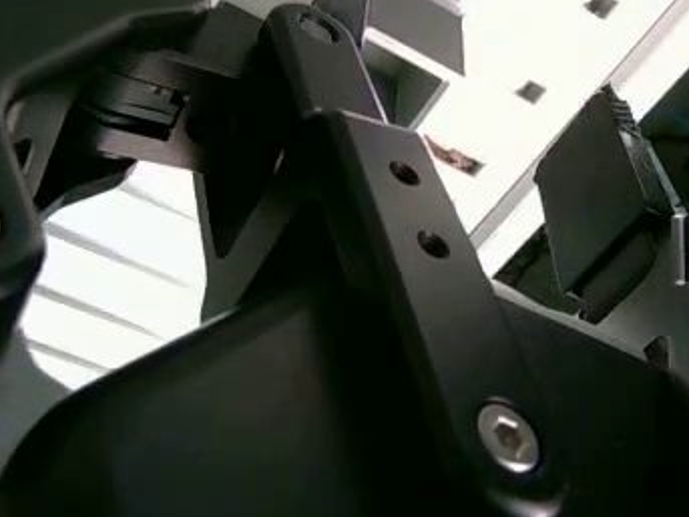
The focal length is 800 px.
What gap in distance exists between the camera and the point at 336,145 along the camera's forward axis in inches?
3.59

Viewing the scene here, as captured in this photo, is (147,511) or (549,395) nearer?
(147,511)

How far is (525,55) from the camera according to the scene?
270 mm

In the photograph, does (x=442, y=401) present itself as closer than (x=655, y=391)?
Yes

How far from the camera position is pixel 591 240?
135 millimetres

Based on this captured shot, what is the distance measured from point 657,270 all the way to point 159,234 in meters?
0.257

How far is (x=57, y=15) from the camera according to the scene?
91mm

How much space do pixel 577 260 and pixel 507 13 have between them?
147 mm

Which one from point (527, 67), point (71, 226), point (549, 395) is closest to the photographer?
point (549, 395)

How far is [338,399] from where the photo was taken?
0.243ft

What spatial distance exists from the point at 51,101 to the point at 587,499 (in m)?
0.070

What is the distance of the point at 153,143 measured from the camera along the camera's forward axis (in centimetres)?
10.9

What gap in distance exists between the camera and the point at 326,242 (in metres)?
0.093

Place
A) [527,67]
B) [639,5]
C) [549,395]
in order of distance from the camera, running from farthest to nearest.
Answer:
[527,67]
[639,5]
[549,395]

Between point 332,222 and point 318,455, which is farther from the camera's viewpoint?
point 332,222

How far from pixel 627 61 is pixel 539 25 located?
0.117 ft

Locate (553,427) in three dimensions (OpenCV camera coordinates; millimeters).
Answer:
(19, 15, 72)

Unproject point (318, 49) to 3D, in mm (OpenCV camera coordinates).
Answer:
(-4, -29, 110)

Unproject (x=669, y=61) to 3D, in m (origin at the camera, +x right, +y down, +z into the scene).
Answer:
(0.113, -0.068, 0.265)

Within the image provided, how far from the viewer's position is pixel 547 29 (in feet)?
0.863

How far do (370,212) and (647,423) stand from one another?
0.130 ft

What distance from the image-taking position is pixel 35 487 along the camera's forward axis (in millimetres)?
59

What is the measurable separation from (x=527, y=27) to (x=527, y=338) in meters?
0.199
